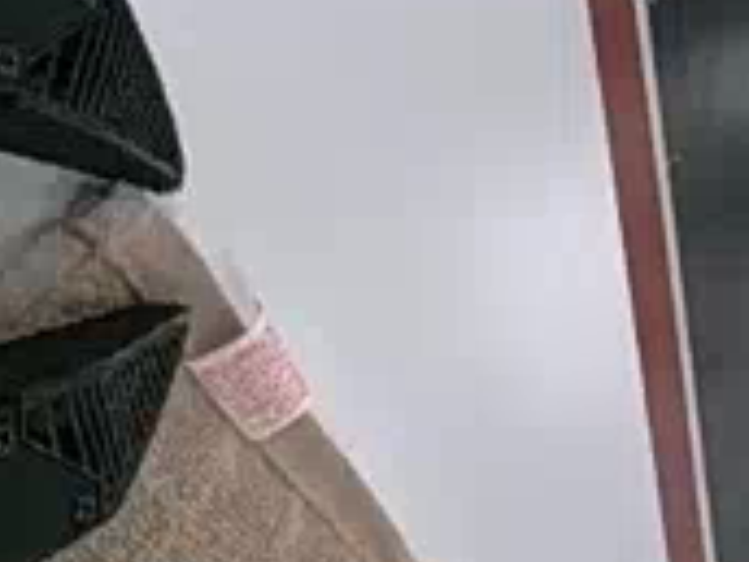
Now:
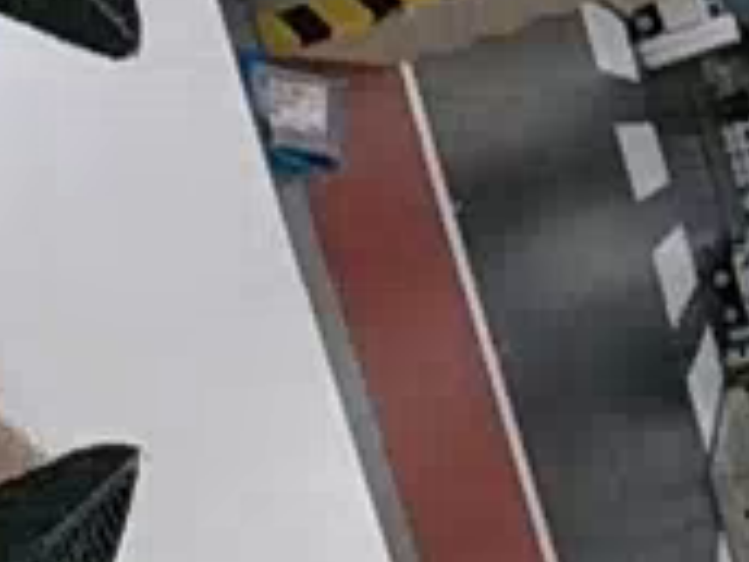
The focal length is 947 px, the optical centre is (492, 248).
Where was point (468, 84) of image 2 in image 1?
out of view
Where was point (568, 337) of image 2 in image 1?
[739, 157]
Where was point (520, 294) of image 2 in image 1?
[699, 104]
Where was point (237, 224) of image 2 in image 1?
out of view
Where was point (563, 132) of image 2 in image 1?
out of view
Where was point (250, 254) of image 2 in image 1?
out of view
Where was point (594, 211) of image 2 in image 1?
out of view
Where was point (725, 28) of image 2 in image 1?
out of view
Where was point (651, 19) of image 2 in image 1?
out of view
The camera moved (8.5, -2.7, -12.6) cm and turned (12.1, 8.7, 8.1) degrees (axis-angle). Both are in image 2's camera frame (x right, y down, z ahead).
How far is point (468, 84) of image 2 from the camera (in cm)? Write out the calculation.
Same point in image 1: out of view, so can't triangulate
Depth by eye ~ 377.3 cm
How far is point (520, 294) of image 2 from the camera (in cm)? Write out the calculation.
Same point in image 1: (699, 104)
Lens distortion: small
With the camera's turn undone = (699, 104) rotated by (-12.1, -8.7, -8.1) degrees = (543, 289)
Parallax in x = 543 - 520 = 23 px
Pixels from centre = 543 - 492 = 51 px
Depth = (focal length * move right - pixels from centre * move ahead) / parallax = (947 * 8.5 - 51 * (-12.6)) / 23 = (8049.5 - (-642.6)) / 23 = 8692.1 / 23 = 377.9 cm
